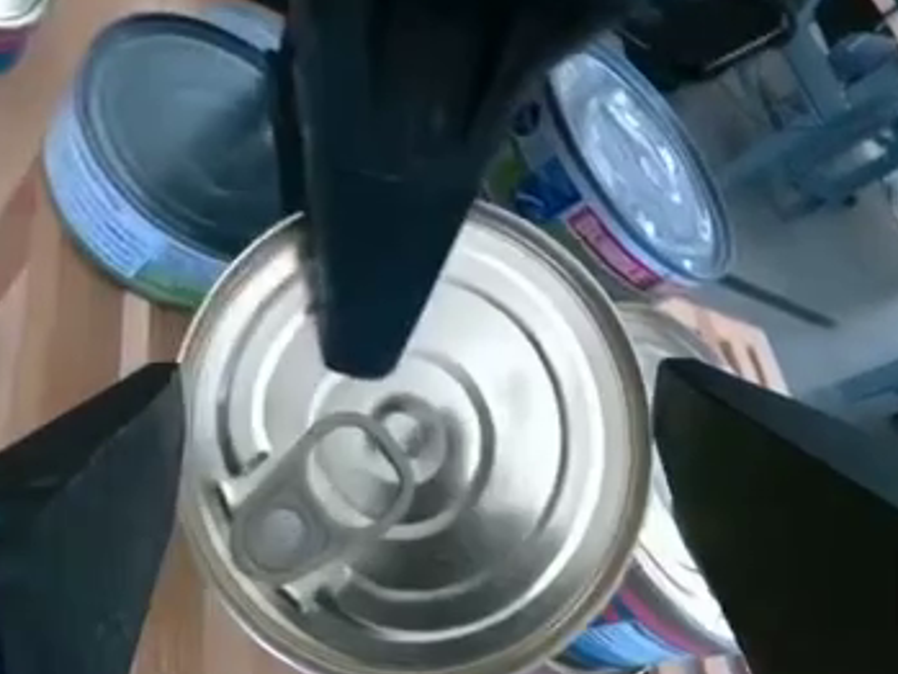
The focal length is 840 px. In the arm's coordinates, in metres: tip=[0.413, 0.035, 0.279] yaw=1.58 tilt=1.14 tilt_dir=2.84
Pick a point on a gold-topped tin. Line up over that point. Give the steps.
Gold-topped tin: at (410, 448)
Where the gripper would land: (260, 509)
Gap right in the image ~ 0.022 m
Gap up in the image ~ 0.012 m
Image right, in the arm's axes = (cos(yaw), sin(yaw)) = (cos(1.58), sin(1.58)) = (-0.009, 1.000)
Image up, in the arm's axes = (-sin(yaw), cos(yaw)) = (-1.000, -0.009)
Move = gap right * image right + gap up * image up = 0.022 * (-0.009, 1.000) + 0.012 * (-1.000, -0.009) = (-0.012, 0.022) m
New position = tip + move = (0.413, 0.035) + (-0.012, 0.022) = (0.401, 0.057) m
Distance to move = sqrt((-0.012)**2 + 0.022**2) = 0.025 m
Lined up already (within 0.02 m)? 0.025 >= 0.02, so no
